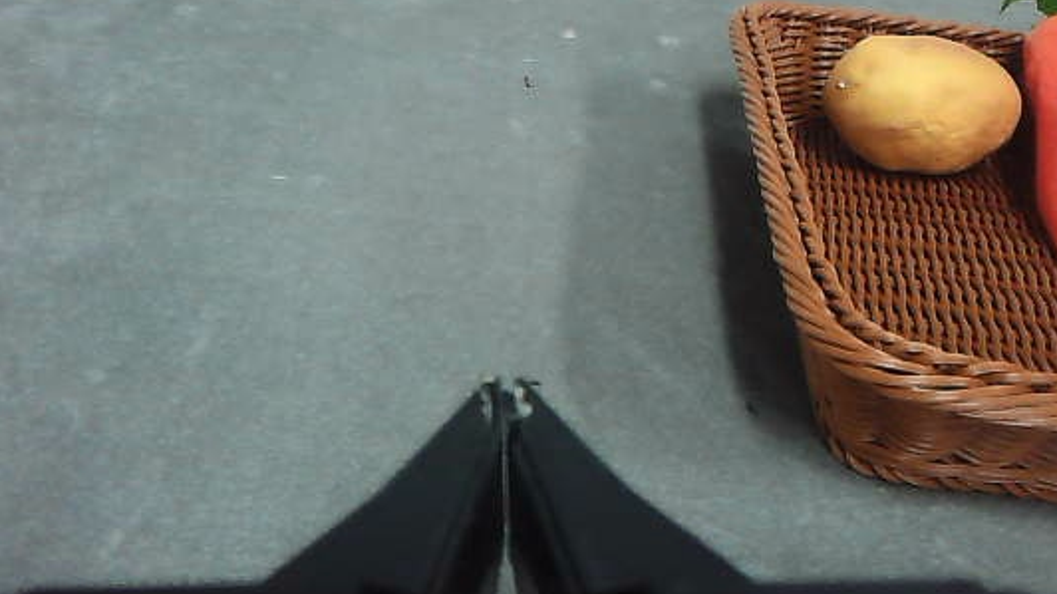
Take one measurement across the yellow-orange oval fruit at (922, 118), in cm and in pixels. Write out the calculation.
Real span ≈ 6.0 cm
Opposite edges: (922, 36), (922, 173)
Span in pixels = 173 - 36 = 137 px
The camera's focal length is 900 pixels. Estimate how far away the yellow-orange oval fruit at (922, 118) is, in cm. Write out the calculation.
Distance = focal length · real span / span in pixels = 900 · 6.0 / 137 = 39.4 cm
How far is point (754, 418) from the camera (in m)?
0.294
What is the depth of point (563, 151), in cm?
43.4
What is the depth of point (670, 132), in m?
0.461
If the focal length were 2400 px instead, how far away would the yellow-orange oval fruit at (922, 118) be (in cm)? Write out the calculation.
Distance = focal length · real span / span in pixels = 2400 · 6.0 / 137 = 105.1 cm
